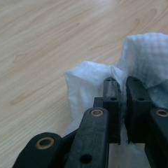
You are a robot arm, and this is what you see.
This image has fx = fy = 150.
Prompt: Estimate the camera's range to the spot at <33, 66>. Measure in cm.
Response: 20.6 centimeters

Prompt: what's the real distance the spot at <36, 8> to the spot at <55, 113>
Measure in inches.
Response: 8.2 inches

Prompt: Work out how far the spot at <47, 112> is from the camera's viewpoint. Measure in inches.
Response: 6.7 inches

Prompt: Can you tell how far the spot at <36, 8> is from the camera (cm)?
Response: 28.0 centimeters

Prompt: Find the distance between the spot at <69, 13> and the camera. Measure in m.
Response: 0.262 meters

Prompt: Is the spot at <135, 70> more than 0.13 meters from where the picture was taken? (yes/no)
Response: no

